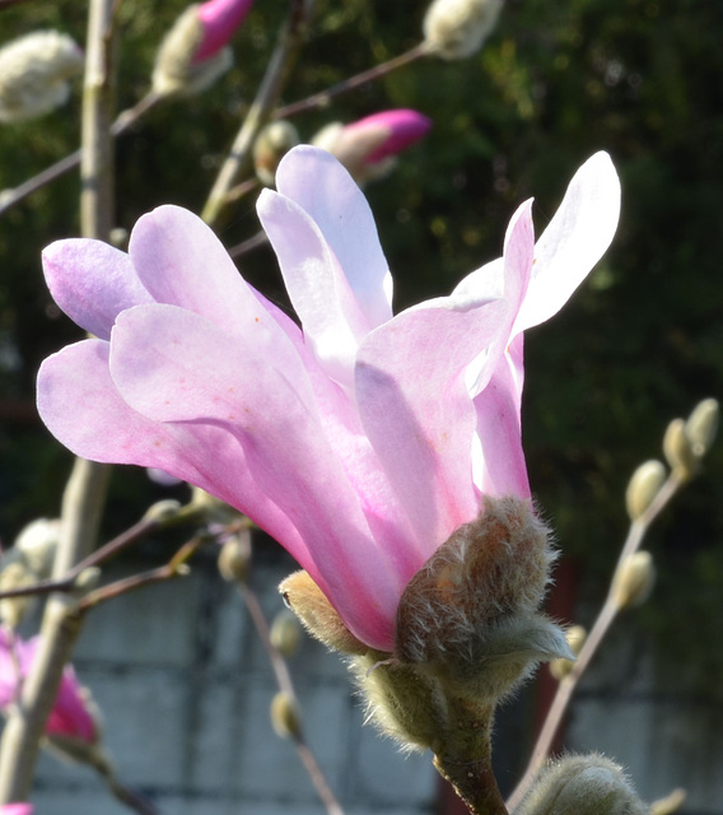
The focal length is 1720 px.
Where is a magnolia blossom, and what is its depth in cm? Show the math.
Position in the image: (318, 386)
Endpoints: (43, 366), (517, 381)
Size in the image = √((517 − 43)² + (381 − 366)²) = 474 px
Physical size ≈ 6.7 cm
Distance = focal length × physical size ÷ size in the image = 1720 × 6.7 ÷ 474 = 24.3 cm
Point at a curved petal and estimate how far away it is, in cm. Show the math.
Position in the image: (266, 447)
Endpoints: (141, 307), (393, 618)
Size in the image = √((393 − 141)² + (618 − 307)²) = 400 px
Physical size ≈ 5.5 cm
Distance = focal length × physical size ÷ size in the image = 1720 × 5.5 ÷ 400 = 23.6 cm
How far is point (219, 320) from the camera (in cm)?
23.6
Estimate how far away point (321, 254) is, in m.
0.254
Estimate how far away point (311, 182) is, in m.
0.269
